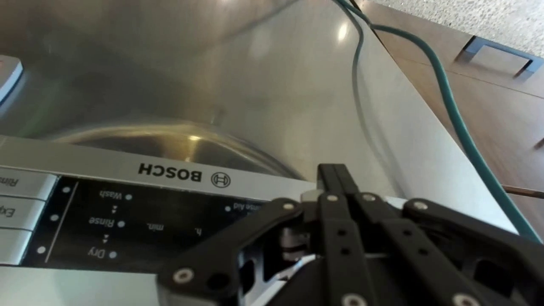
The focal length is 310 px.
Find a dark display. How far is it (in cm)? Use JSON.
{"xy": [131, 224], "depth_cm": 15.4}
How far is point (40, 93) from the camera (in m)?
0.216
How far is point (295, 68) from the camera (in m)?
0.372
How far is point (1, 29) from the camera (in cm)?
25.3
